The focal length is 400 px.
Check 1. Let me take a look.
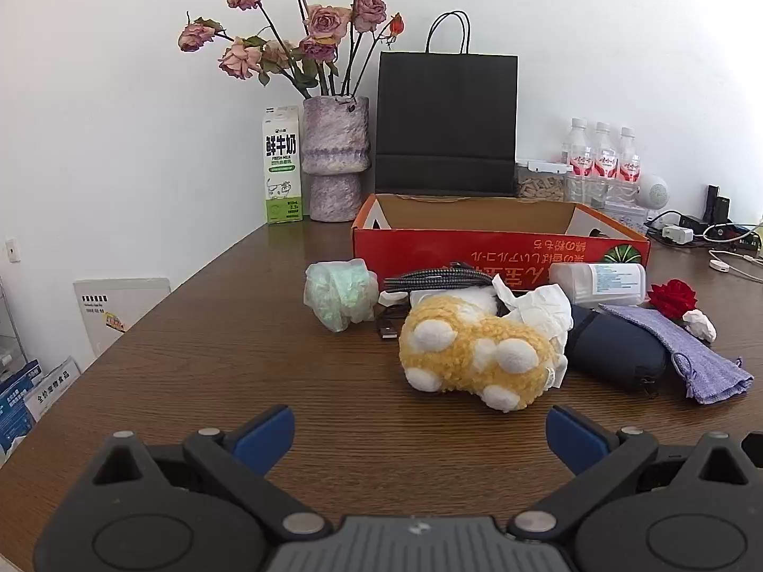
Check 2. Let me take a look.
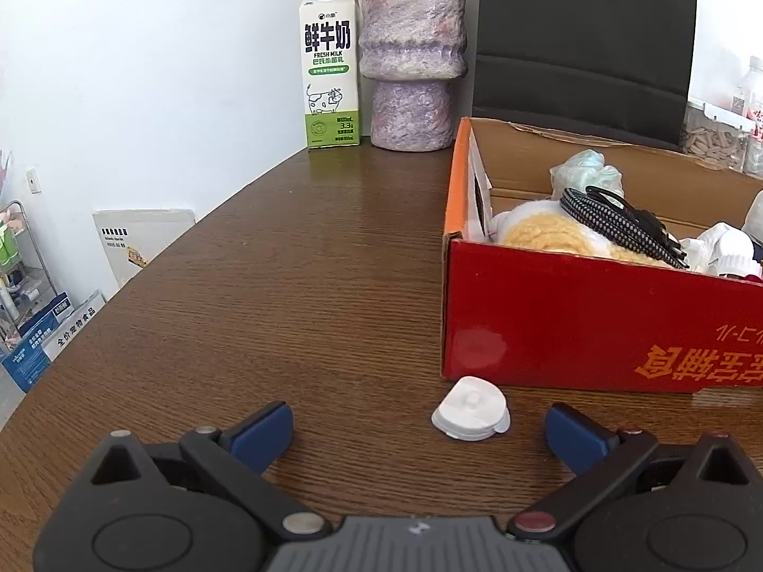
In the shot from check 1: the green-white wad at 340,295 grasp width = 6.4 cm
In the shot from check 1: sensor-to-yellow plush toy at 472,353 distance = 23.8 cm
